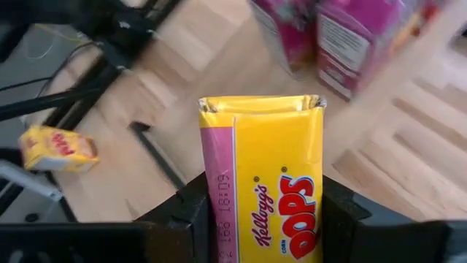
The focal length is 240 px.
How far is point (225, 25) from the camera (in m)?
0.495
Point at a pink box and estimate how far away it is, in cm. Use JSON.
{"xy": [360, 24], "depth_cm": 13.6}
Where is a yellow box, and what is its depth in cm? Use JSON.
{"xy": [57, 150], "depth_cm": 45.6}
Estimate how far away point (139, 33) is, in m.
0.532
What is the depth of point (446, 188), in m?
0.324
